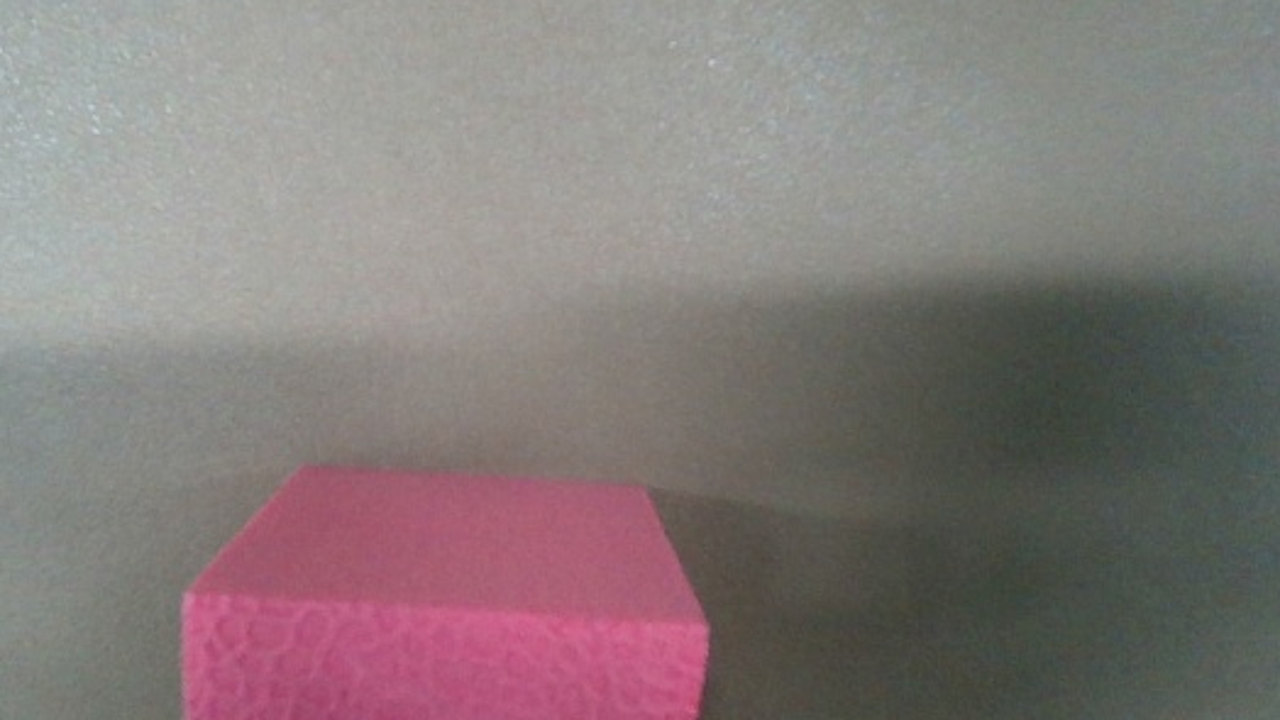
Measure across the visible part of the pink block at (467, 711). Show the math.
Physical size ≈ 6.0 cm
Opposite edges: (186, 711), (697, 711)
Size in pixels = 697 - 186 = 511 px
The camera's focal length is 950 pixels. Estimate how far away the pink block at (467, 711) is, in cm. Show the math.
Distance from the camera = focal length × physical size / size in pixels = 950 × 6.0 / 511 = 11.2 cm
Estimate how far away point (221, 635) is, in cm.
10.8
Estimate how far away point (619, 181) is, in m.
0.15
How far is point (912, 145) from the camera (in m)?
0.15
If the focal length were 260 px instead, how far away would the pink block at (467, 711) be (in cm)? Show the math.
Distance from the camera = focal length × physical size / size in pixels = 260 × 6.0 / 511 = 3.1 cm
